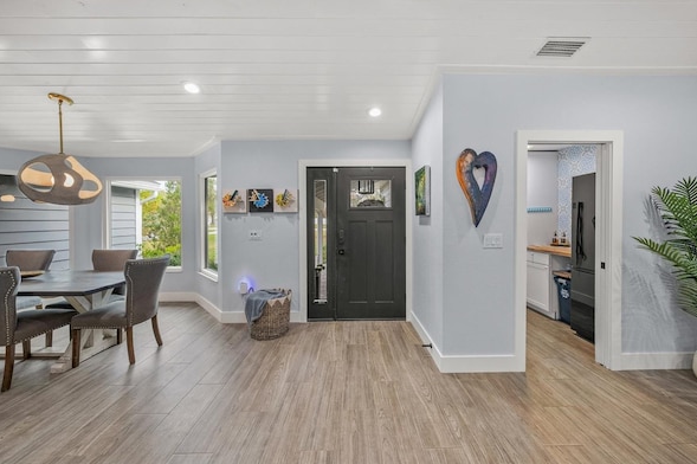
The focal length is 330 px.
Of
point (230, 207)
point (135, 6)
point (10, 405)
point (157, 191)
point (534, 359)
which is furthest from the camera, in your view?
point (157, 191)

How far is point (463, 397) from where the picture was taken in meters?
2.41

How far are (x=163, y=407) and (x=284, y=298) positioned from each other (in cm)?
162

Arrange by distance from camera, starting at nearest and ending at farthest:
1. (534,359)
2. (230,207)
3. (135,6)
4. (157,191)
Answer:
(135,6), (534,359), (230,207), (157,191)

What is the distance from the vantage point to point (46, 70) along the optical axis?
105 inches

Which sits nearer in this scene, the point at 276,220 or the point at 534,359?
the point at 534,359

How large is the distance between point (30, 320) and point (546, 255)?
5494 mm

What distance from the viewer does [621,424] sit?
2064mm

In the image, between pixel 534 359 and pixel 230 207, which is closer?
pixel 534 359

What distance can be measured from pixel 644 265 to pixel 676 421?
4.02 feet

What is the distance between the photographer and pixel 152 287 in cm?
326

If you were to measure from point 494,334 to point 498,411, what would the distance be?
686mm

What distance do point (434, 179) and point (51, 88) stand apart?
11.6 feet

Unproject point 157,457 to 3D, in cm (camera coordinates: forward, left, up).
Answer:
(186, 104, -123)

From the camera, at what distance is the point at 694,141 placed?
2.72 m

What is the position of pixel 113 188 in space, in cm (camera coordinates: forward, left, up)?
(542, 382, 71)

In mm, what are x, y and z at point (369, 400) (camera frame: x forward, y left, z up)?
(2375, -154, -1197)

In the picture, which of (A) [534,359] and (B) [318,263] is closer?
(A) [534,359]

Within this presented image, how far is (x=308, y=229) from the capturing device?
4.30 m

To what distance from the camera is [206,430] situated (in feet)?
6.85

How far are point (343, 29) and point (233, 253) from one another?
3030mm

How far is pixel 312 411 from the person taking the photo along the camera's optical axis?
226 centimetres

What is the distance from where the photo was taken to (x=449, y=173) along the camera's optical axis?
8.98 feet
